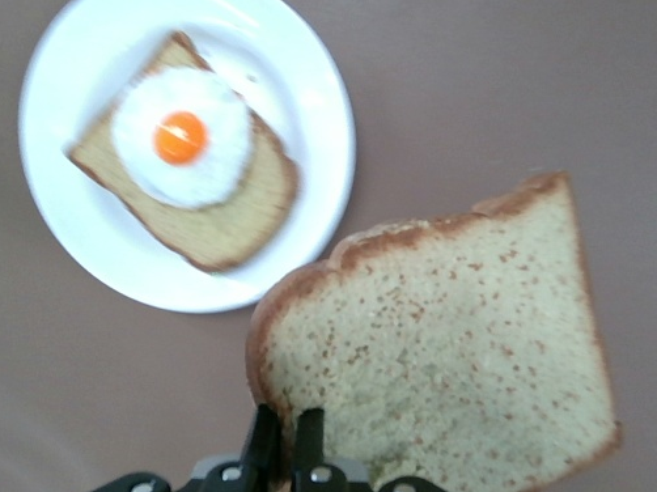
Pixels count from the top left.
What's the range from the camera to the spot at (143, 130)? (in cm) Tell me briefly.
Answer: Seen from the camera, the spot at (143, 130) lies at a depth of 30.1 centimeters.
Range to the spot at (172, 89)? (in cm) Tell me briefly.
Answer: Seen from the camera, the spot at (172, 89) lies at a depth of 31.1 centimeters.
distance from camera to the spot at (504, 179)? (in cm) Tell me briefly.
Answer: The spot at (504, 179) sits 35.2 centimeters from the camera.
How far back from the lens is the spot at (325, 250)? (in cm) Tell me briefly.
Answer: Relative to the camera, the spot at (325, 250) sits at a depth of 37.1 centimeters.
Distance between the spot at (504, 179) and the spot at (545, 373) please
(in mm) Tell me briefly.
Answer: distance from the spot at (504, 179) to the spot at (545, 373) is roughly 203 millimeters
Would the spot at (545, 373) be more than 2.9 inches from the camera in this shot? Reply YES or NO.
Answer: YES
